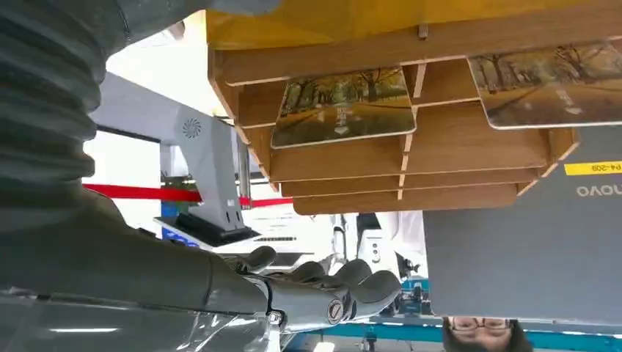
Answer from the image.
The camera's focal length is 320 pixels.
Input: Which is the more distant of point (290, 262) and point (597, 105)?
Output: point (290, 262)
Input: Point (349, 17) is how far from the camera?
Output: 15.4 cm
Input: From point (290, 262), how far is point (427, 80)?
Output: 812.3 cm
